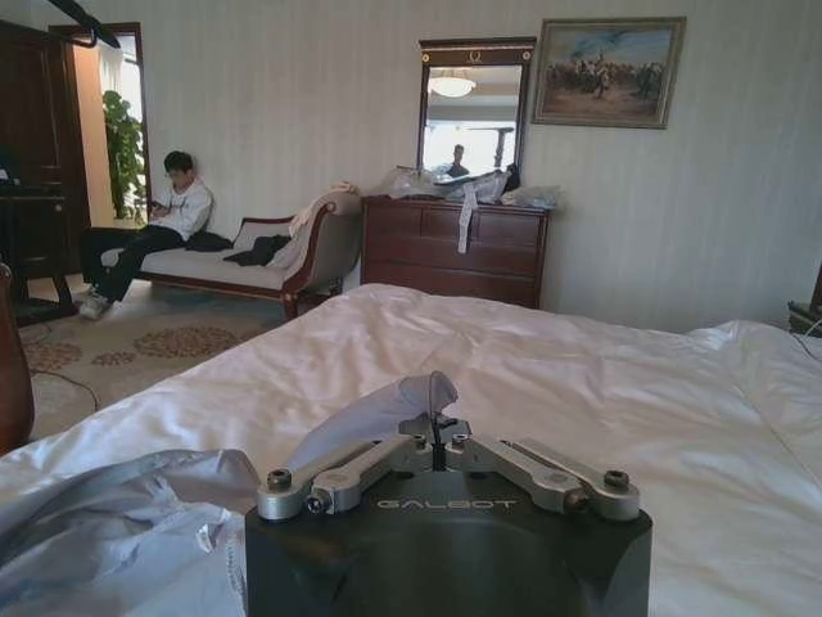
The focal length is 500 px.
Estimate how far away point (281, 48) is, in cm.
370.2
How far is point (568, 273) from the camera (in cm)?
342.8
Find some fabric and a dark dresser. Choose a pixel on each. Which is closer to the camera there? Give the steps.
Fabric: at (193, 205), depth: about 403.1 cm
Dark dresser: at (409, 234), depth: about 319.0 cm
Compare the depths: 319.0 < 403.1
Closer: dark dresser
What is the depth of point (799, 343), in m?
1.147
